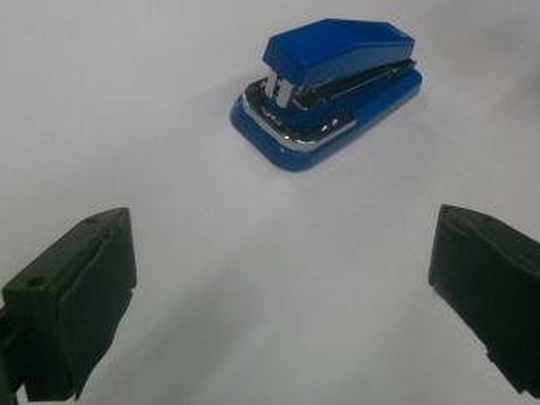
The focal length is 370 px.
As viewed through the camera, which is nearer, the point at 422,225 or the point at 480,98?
the point at 422,225

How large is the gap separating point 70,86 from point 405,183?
19.3 cm

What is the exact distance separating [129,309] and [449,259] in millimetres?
111

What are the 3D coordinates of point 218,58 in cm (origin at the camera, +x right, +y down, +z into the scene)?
(-3.4, -9.4, 23.6)

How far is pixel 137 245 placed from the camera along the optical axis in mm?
152

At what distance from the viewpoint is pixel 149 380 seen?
12.4cm

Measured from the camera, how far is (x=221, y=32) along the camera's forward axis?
253 millimetres

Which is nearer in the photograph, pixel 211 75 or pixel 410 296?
pixel 410 296

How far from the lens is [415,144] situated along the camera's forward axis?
0.746 feet

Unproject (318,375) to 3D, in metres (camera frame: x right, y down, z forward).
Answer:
(0.018, 0.065, 0.138)

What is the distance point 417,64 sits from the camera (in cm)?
28.2

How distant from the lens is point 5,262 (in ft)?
0.445

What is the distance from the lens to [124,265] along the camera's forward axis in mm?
87

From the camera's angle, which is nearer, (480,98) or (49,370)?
(49,370)

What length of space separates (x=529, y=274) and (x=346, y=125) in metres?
0.143

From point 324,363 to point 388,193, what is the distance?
3.86 inches

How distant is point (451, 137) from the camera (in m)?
0.239

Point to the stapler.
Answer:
(328,88)
